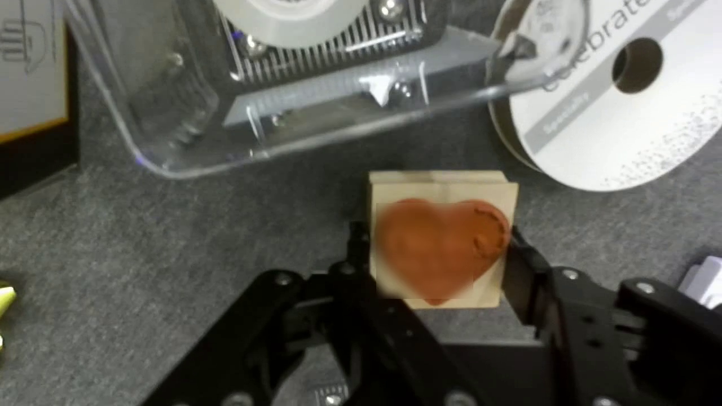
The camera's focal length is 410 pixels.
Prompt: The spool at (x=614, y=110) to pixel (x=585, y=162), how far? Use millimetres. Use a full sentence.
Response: Going straight from the spool at (x=614, y=110) to pixel (x=585, y=162) covers 22mm.

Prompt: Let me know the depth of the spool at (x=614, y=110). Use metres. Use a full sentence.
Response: The distance from the camera to the spool at (x=614, y=110) is 0.158m.

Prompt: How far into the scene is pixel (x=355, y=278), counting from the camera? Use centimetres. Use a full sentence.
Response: Pixel (x=355, y=278) lies at roughly 11.9cm from the camera.

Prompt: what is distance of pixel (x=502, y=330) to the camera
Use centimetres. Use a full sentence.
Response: The z-distance from the camera to pixel (x=502, y=330) is 21.9cm.

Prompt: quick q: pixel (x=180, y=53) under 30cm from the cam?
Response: Yes

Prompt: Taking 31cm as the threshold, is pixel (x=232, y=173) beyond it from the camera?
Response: No

